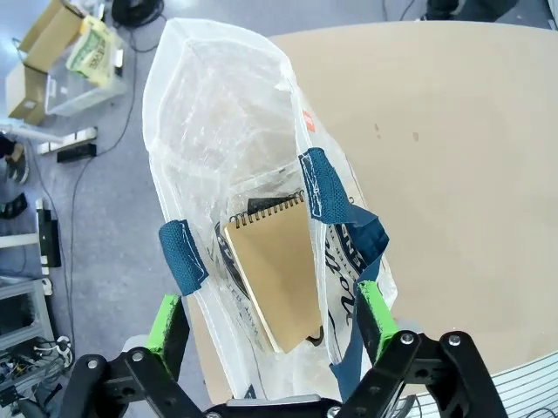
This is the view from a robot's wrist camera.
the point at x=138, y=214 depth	58 inches
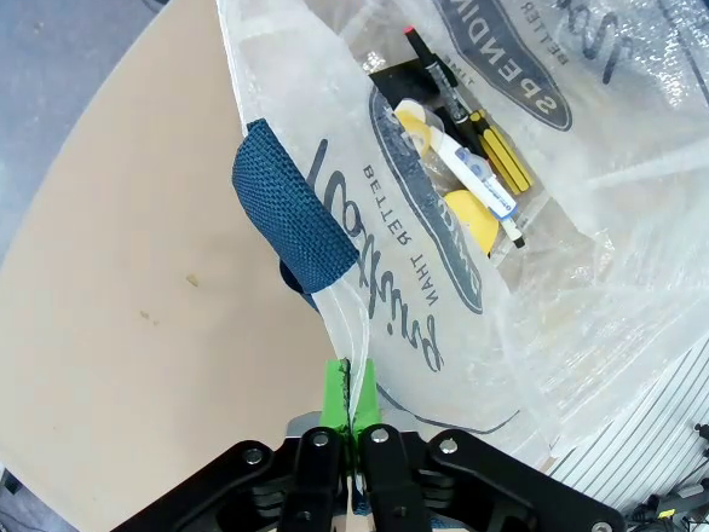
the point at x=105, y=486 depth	15 inches
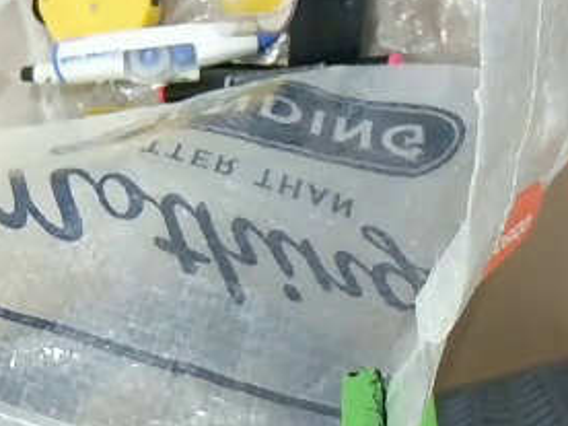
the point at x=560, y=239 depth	14 inches
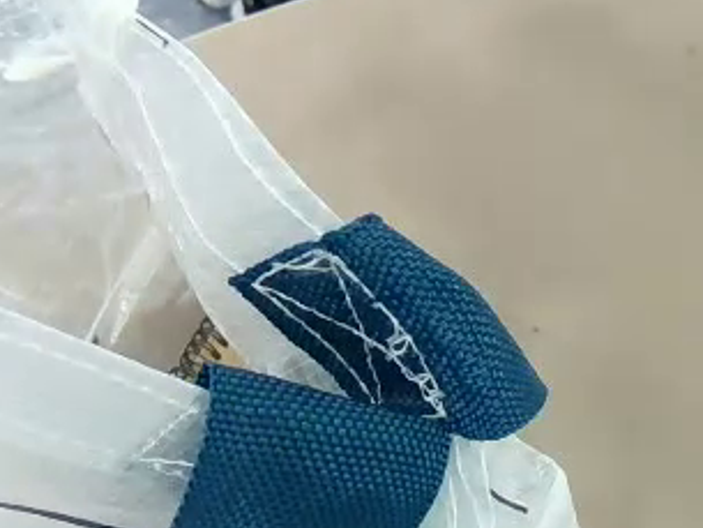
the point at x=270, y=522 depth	5 inches
